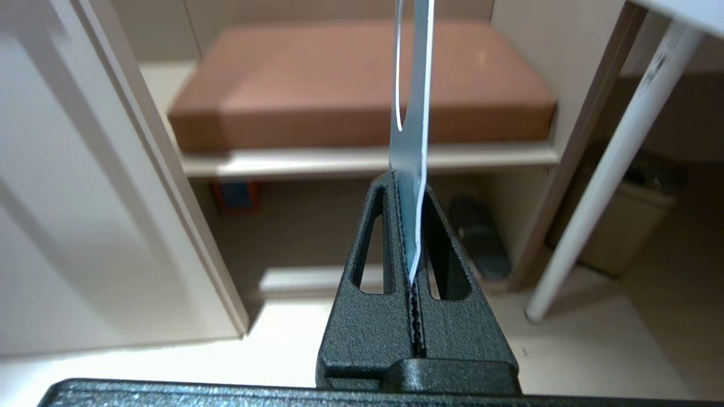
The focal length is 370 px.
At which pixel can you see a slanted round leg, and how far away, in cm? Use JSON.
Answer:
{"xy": [604, 170], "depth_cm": 58.1}

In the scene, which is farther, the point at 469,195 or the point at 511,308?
the point at 469,195

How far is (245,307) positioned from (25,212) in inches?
19.33

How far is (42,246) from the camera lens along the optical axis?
0.603m

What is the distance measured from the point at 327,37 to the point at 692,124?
124.1 centimetres

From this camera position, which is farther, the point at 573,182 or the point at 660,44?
the point at 573,182

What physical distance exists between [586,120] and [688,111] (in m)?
0.913

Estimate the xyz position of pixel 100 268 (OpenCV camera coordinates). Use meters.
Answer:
(-0.469, 0.113, 0.650)

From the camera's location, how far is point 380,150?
2.218 feet

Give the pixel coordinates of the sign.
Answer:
[411,112]

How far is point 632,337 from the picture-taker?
0.843 metres

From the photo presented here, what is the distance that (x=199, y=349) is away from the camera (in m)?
0.845

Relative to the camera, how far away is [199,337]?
826 millimetres

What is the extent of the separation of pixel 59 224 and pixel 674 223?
1502mm

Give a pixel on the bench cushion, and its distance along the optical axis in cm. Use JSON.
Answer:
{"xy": [362, 85], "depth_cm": 67.3}

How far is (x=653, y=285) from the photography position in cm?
93.9

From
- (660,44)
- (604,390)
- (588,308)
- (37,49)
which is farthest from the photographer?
(588,308)

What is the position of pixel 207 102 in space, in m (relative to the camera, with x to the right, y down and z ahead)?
(-0.271, -0.180, 0.634)

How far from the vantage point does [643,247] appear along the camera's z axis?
102.6 centimetres

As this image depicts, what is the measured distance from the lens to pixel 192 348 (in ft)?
2.774
